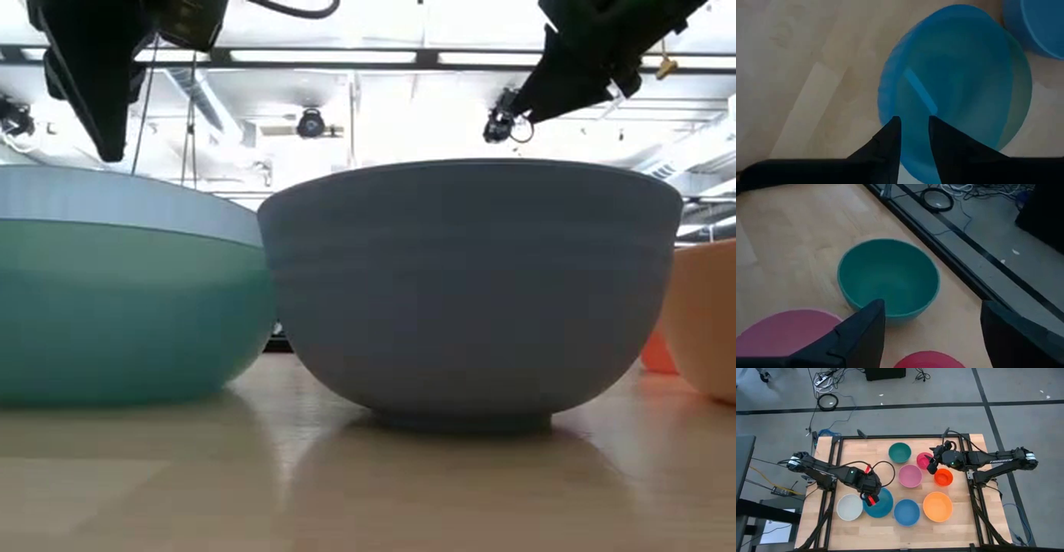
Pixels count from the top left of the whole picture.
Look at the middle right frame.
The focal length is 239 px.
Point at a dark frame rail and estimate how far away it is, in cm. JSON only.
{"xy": [950, 253], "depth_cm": 49.8}
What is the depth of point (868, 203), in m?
0.592
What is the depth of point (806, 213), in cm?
52.8
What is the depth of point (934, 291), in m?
0.352
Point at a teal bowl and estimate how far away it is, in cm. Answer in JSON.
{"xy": [887, 279], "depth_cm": 42.1}
